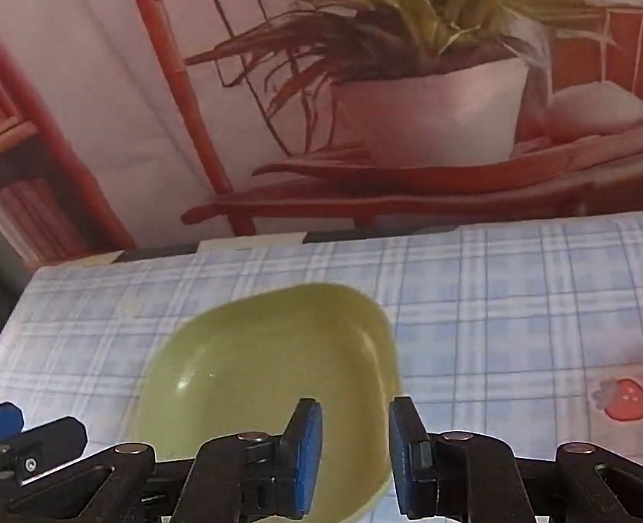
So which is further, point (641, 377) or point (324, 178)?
Point (324, 178).

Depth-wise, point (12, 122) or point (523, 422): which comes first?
Point (523, 422).

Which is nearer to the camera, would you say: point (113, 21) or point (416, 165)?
Point (113, 21).

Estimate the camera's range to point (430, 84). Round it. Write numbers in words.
Thirty-seven centimetres.

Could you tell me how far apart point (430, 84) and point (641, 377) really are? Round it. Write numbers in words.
Twenty-four centimetres.

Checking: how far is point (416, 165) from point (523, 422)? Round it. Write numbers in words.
Twenty-four centimetres.

